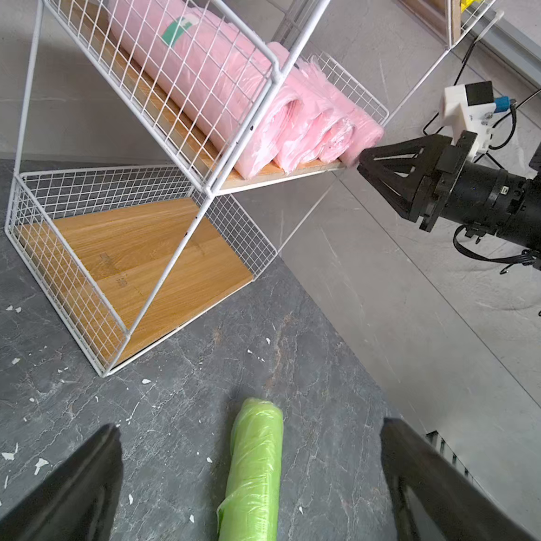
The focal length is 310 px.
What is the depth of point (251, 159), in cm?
20.2
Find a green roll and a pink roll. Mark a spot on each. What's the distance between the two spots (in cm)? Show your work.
Green roll: at (250, 507), depth ≈ 28.6 cm
Pink roll: at (194, 53), depth ≈ 18.8 cm
Difference across the image ≈ 32.9 cm
Depth difference = 28.6 - 18.8 = 9.8 cm
Distance = √(difference across the image² + depth difference²) = √(32.9² + 9.8²) = 34.3 cm
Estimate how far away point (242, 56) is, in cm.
18.7
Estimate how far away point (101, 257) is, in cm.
39.9
